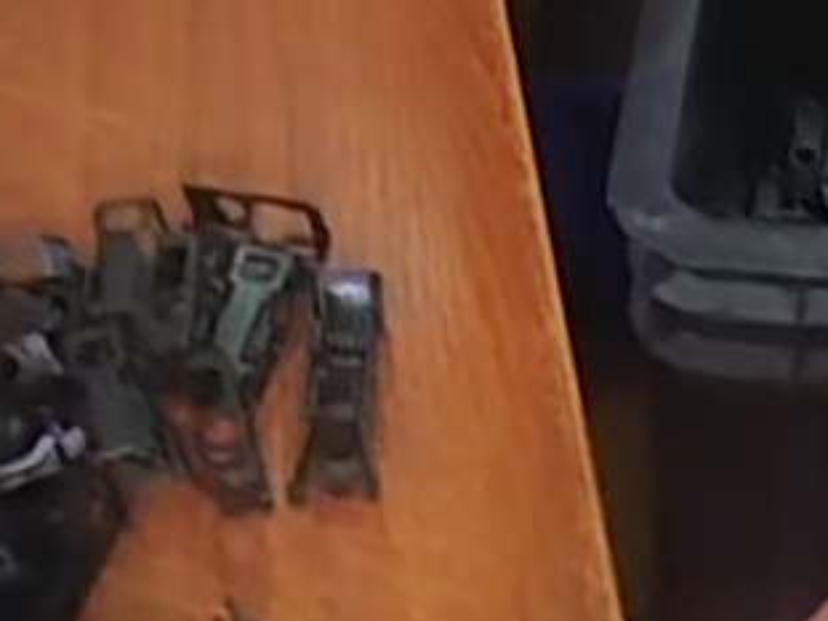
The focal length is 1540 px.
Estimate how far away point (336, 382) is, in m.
0.36
